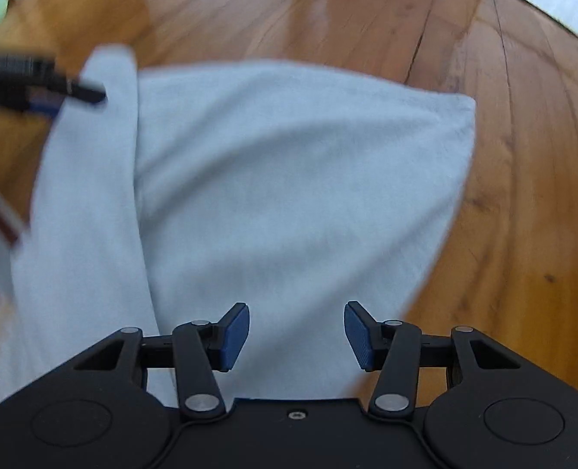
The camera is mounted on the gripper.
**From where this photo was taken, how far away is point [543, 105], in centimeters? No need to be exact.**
Roughly 27cm from the viewpoint.

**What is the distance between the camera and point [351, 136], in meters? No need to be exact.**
0.23m, roughly.

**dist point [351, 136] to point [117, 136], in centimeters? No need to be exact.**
Roughly 19cm in a straight line.

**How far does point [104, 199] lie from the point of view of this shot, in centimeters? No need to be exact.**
20cm.

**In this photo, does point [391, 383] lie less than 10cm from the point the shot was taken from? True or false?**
True

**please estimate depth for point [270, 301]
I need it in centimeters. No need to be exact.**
It's 18cm away.

